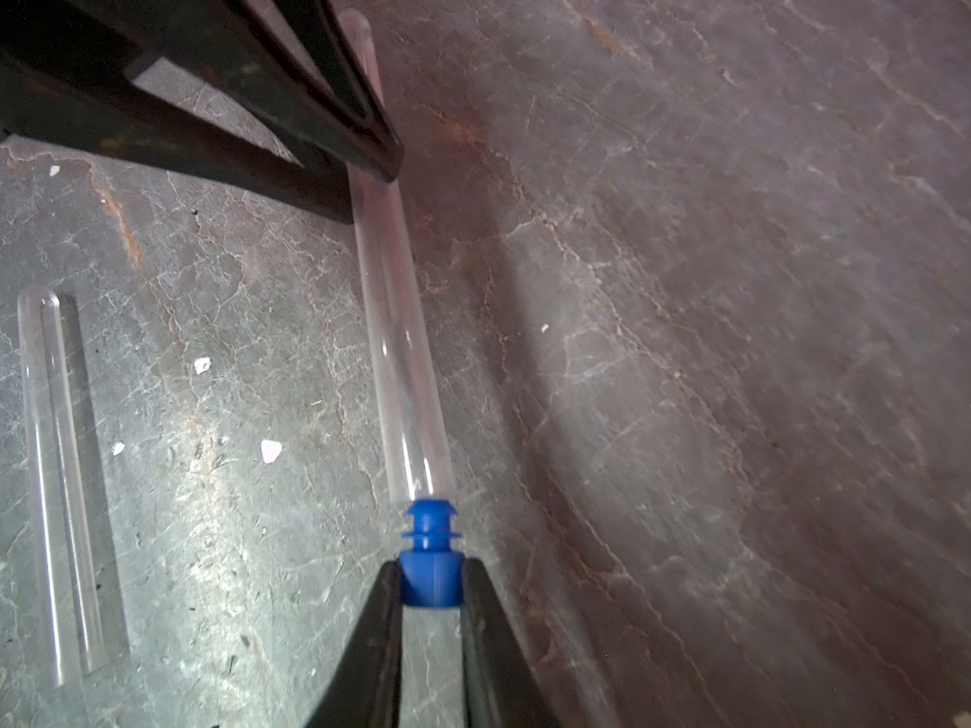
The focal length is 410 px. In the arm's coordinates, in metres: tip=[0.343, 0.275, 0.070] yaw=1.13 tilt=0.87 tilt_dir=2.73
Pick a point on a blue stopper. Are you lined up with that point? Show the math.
Blue stopper: pixel (429, 549)
Going straight down, the gripper lands at: (429, 591)
Offset right in the image ≈ 0.000 m
Offset up in the image ≈ 0.009 m
Image right, in the arm's axes = (cos(yaw), sin(yaw)) = (cos(1.13), sin(1.13)) = (0.427, 0.904)
Image up, in the arm's axes = (-sin(yaw), cos(yaw)) = (-0.904, 0.427)
Move = offset right × image right + offset up × image up = 0.000 × (0.427, 0.904) + 0.009 × (-0.904, 0.427) = (-0.008, 0.004) m
Target = tip + move = (0.343, 0.275) + (-0.008, 0.004) = (0.335, 0.279) m
Length of the move = √((-0.008)² + 0.004²) = 0.009 m
Lined up (within 0.02 m)? 0.009 < 0.02, so yes
